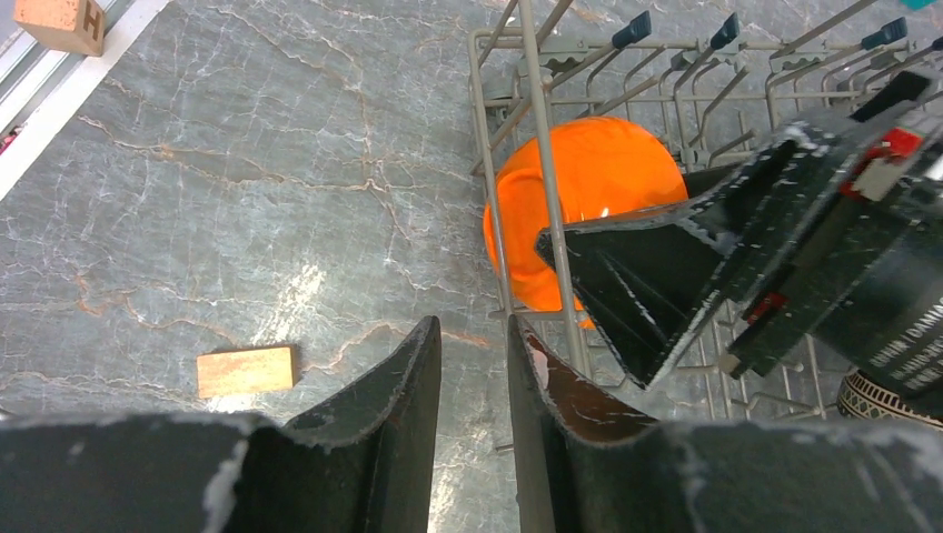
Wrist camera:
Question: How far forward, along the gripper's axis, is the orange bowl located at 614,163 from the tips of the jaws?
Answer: Around 103 millimetres forward.

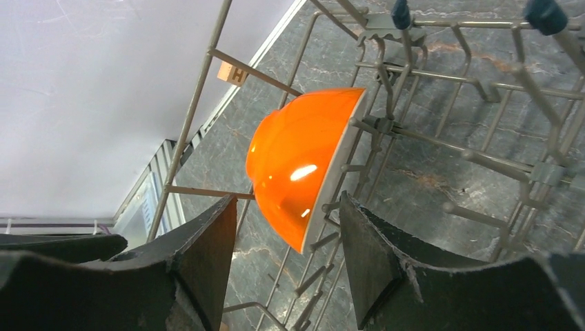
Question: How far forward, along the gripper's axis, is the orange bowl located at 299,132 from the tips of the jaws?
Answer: Around 39 millimetres forward.

